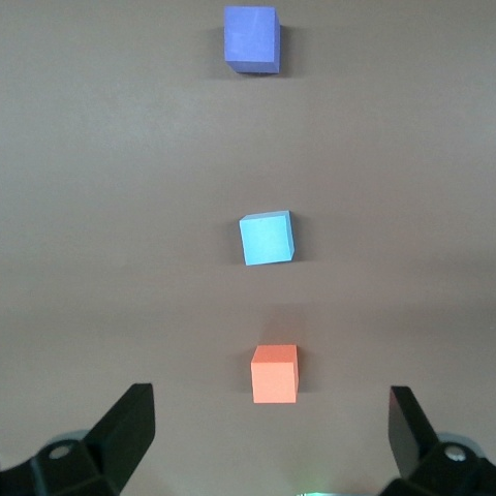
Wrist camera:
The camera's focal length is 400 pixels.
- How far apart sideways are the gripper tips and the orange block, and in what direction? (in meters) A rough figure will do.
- Compared with the fingertips, the orange block sits off to the side by 0.02 m to the left.
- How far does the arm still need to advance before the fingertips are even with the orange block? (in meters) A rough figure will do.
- The along-axis distance from the fingertips to the orange block works out to 0.38 m.
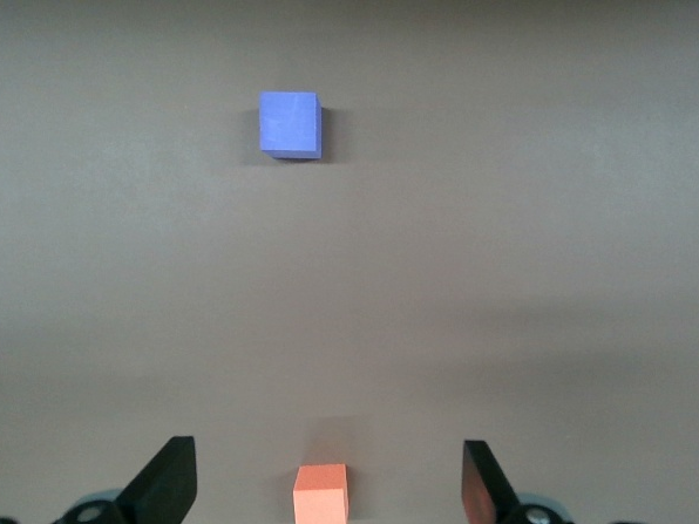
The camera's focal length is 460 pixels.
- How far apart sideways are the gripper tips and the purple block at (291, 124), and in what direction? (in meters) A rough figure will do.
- Compared with the fingertips, the purple block at (291, 124) sits off to the side by 0.06 m to the left.
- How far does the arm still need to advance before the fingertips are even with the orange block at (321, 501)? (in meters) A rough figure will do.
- The along-axis distance from the fingertips to the orange block at (321, 501) works out to 0.35 m.
